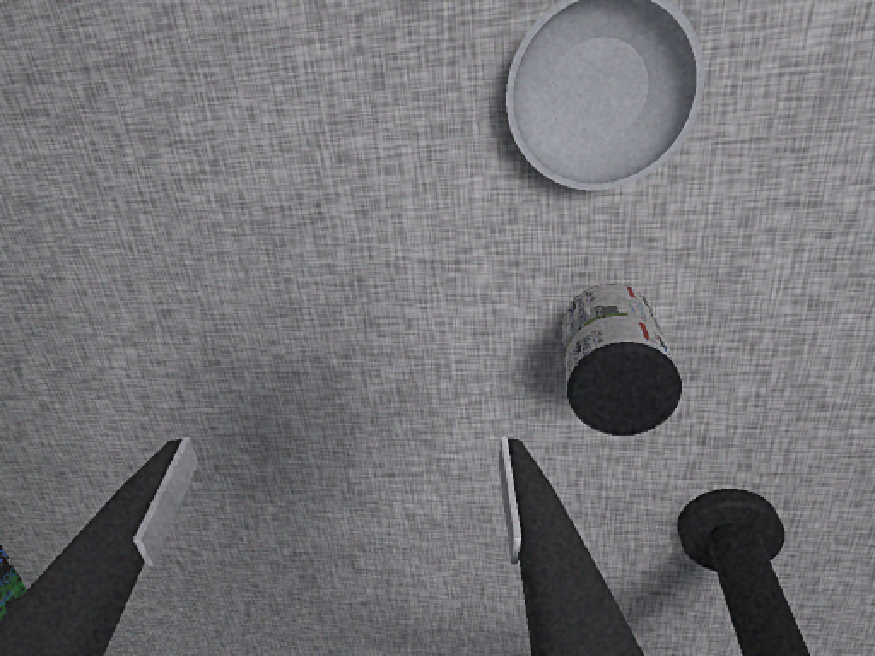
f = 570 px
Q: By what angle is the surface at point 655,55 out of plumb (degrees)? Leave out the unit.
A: 54
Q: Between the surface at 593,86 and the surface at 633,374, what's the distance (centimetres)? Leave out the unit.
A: 20.1
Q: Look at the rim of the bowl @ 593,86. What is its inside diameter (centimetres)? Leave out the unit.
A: 11.4
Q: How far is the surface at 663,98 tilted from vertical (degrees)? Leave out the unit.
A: 50
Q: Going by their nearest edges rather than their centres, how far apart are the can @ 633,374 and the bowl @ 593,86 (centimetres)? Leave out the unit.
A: 8.4
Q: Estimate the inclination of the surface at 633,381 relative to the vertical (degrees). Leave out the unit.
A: 90
